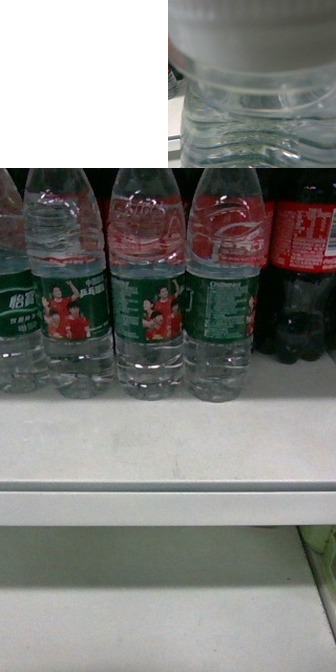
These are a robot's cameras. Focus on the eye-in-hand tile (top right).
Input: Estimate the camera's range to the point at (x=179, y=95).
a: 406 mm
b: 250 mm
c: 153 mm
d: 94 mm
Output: a: 406 mm
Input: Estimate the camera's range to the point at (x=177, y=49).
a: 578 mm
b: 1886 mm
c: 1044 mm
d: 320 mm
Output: d: 320 mm
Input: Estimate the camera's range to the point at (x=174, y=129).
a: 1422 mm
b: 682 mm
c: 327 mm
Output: c: 327 mm
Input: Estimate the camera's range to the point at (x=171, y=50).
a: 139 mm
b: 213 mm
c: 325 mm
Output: c: 325 mm
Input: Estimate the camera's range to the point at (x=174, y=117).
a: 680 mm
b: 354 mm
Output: b: 354 mm
